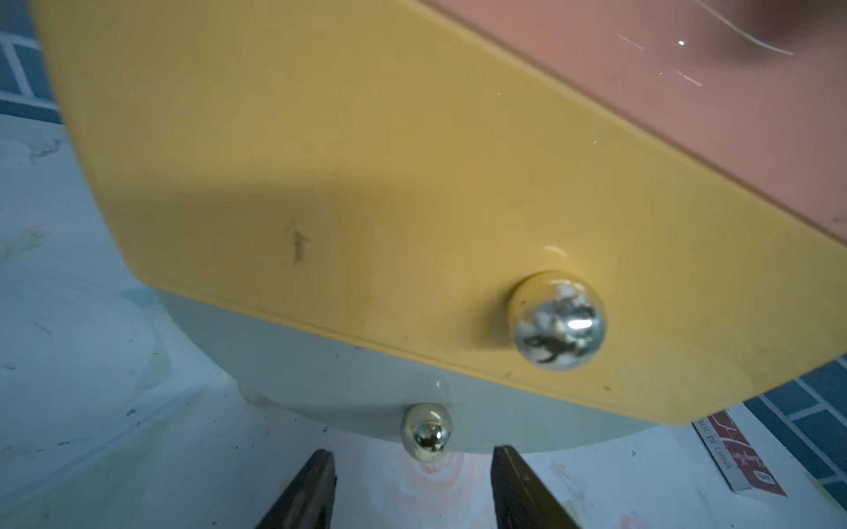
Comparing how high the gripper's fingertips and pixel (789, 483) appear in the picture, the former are higher.
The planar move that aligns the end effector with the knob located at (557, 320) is 1.2 inches to the right and 2.1 inches up.
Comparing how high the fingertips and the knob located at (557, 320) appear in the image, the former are lower.
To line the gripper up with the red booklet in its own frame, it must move 6.8 inches down.
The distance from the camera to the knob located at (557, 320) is 2.4 inches.
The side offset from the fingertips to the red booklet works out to 11.7 inches to the right.
